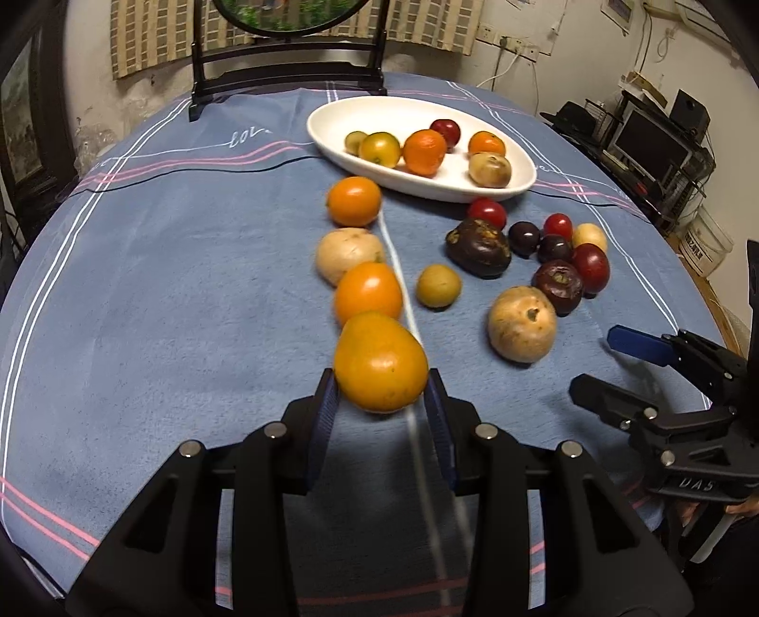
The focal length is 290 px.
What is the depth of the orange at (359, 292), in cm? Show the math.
Actual size ≈ 3.2 cm
Edges: (334, 296), (400, 288)
Apparent size = √((400 − 334)² + (296 − 288)²) = 66 px
Depth = focal length × actual size / apparent size = 290 × 3.2 / 66 = 14.1 cm
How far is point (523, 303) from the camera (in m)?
0.15
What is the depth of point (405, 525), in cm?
9.5
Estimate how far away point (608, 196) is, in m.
0.34
